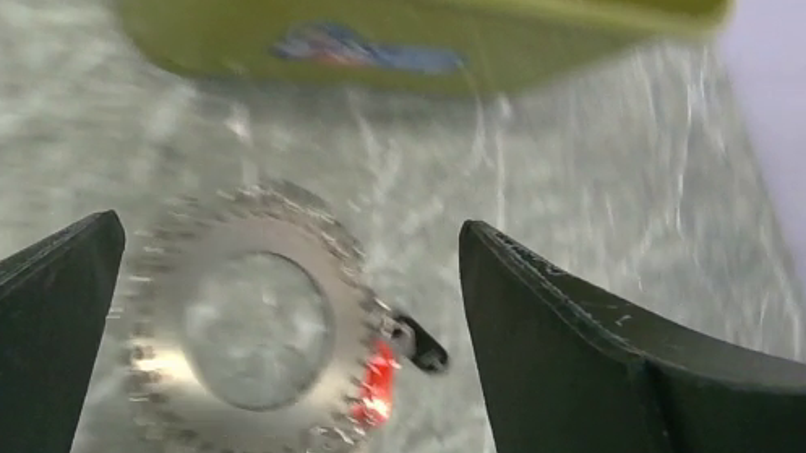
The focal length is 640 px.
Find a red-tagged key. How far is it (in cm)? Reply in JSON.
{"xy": [373, 408], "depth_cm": 37.4}
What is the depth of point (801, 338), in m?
0.62
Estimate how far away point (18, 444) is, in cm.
9.9
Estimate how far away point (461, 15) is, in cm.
30.6
